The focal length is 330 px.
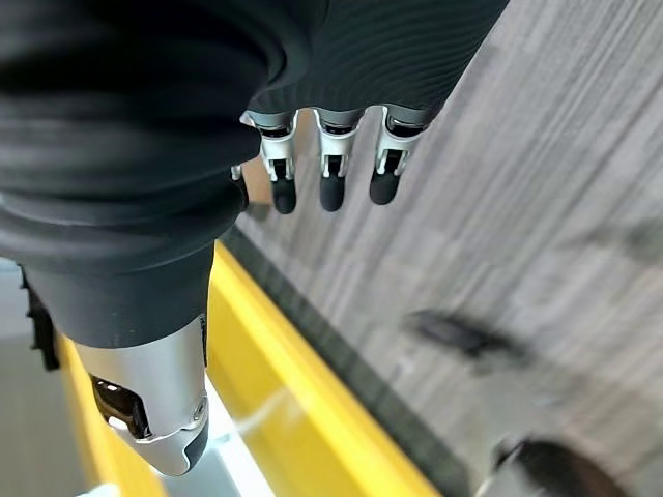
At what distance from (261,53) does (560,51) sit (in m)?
0.60

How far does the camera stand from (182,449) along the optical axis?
87 mm

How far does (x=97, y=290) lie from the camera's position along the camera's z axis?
0.06 metres

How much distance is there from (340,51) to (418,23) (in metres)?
0.02

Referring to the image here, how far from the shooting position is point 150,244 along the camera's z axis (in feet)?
0.18

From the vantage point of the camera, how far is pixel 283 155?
0.531ft

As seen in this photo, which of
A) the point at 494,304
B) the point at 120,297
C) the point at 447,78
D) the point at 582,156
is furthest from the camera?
the point at 494,304

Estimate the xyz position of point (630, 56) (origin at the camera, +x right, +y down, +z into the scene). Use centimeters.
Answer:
(40.5, -26.8, 41.1)

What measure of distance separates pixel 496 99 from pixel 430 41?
56.2 centimetres

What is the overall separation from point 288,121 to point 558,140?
519mm

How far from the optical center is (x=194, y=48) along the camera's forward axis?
0.152 ft

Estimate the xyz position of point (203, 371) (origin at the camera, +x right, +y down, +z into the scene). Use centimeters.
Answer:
(-3.0, 2.8, 8.7)

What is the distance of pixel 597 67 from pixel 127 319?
623 mm

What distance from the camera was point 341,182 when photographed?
181 millimetres

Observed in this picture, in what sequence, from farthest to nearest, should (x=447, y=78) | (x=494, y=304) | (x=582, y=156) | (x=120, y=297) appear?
(x=494, y=304) > (x=582, y=156) > (x=447, y=78) > (x=120, y=297)

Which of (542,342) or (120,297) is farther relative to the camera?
(542,342)

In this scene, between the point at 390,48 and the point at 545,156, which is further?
the point at 545,156

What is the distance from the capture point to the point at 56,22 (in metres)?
0.04

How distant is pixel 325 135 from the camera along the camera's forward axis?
0.15 meters

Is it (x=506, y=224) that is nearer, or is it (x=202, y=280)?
(x=202, y=280)

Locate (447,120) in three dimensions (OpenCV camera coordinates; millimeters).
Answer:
(232, -255, 581)

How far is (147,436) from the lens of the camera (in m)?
0.08
